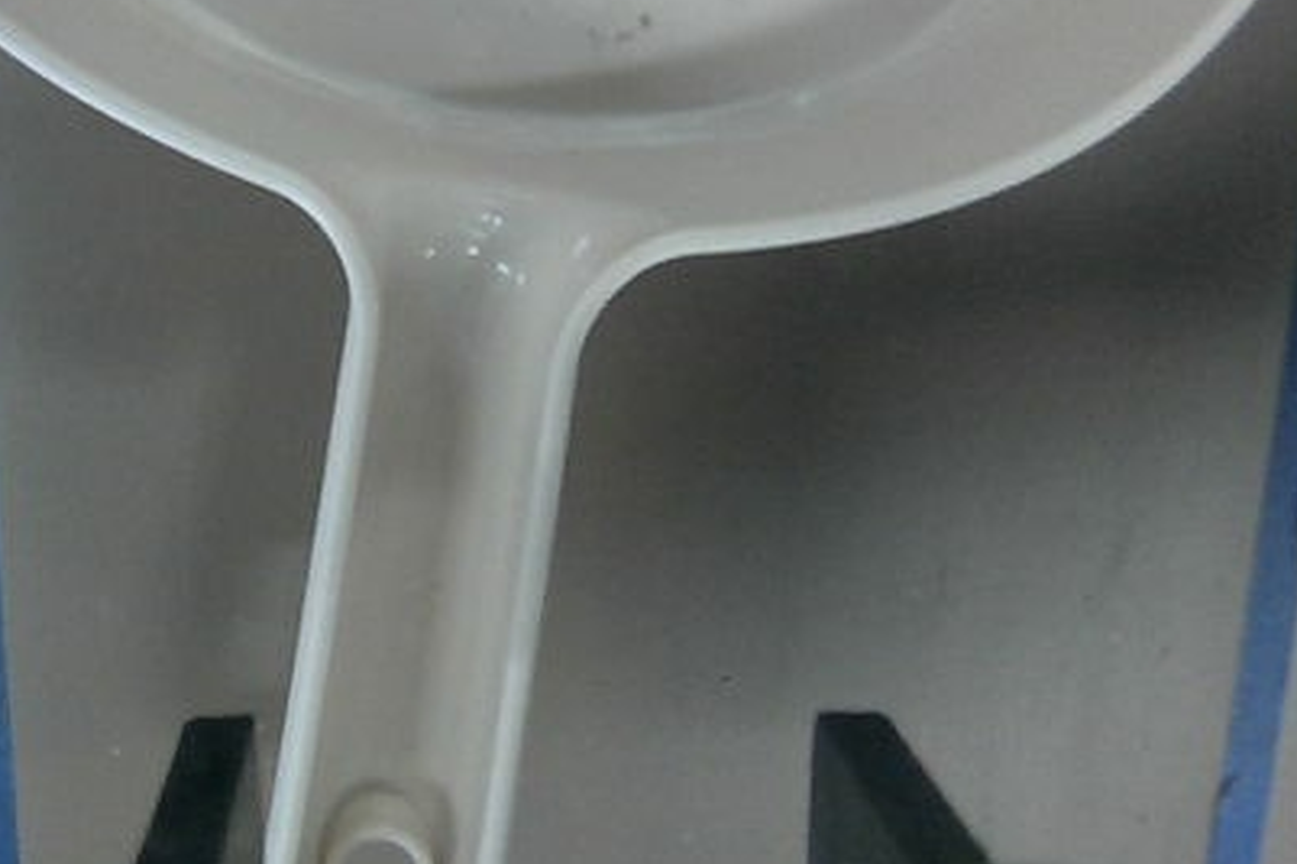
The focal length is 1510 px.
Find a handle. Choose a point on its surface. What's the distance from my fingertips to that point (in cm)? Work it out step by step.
Where the fingertips would meet: at (538, 777), depth ≈ 15.9 cm
Handle: at (480, 299), depth ≈ 19.8 cm
Forward = object depth − fingertip depth = 19.8 − 15.9 = 3.9 cm
Right of the fingertips ≈ -0.5 cm
Down from the fingertips ≈ -5.3 cm
Straight-line distance = √(forward² + right² + down²) = √(3.9² + (-0.5)² + (-5.3)²) = 6.6 cm
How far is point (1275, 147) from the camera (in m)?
0.258
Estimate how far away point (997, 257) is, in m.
0.261
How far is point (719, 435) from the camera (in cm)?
26.8
